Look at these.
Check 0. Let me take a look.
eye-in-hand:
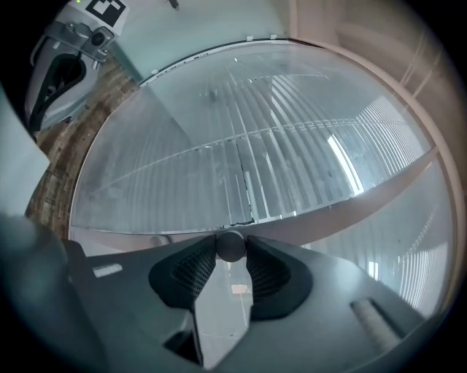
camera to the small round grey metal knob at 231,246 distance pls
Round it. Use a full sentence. The z-distance from the camera to the small round grey metal knob at 231,246 is 4 inches.
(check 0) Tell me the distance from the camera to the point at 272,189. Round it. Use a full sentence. From the look of it, the point at 272,189 is 5 inches from the camera.
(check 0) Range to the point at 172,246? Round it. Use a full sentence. The estimated depth of the point at 172,246 from the camera is 3 inches.
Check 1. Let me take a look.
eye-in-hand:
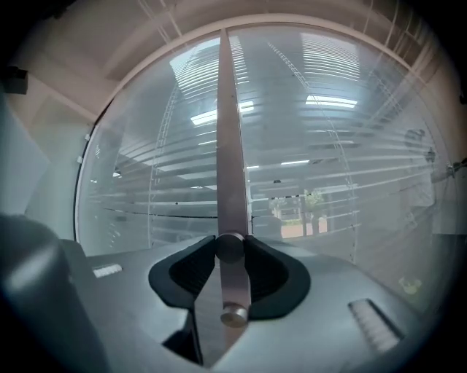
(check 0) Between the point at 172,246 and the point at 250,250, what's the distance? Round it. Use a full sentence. The point at 172,246 and the point at 250,250 are 3 inches apart.
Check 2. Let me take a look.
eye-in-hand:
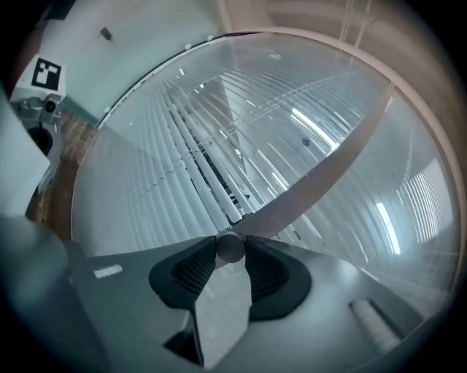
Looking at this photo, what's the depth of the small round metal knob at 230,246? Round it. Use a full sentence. The small round metal knob at 230,246 lies at roughly 4 inches from the camera.
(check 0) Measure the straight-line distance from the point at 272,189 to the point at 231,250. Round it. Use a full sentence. The point at 272,189 and the point at 231,250 sit about 4 inches from each other.
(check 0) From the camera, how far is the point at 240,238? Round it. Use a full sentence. The z-distance from the camera to the point at 240,238 is 4 inches.
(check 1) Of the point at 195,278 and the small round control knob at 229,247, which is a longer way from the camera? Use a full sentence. Between the point at 195,278 and the small round control knob at 229,247, the more distant from the lens is the small round control knob at 229,247.
